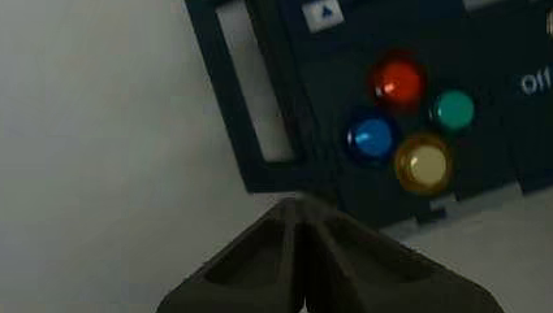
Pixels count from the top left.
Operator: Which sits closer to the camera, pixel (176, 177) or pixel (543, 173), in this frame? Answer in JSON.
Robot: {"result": "pixel (543, 173)"}
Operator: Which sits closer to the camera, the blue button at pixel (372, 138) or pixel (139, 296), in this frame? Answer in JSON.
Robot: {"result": "blue button at pixel (372, 138)"}
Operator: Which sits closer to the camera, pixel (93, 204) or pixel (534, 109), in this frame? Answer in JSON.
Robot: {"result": "pixel (534, 109)"}
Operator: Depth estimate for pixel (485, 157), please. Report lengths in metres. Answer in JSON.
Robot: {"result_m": 0.320}
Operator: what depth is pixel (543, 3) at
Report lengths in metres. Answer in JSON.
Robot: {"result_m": 0.317}
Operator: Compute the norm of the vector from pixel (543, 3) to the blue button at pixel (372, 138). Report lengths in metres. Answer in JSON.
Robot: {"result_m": 0.127}
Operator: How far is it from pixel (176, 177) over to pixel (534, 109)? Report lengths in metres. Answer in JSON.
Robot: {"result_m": 0.229}
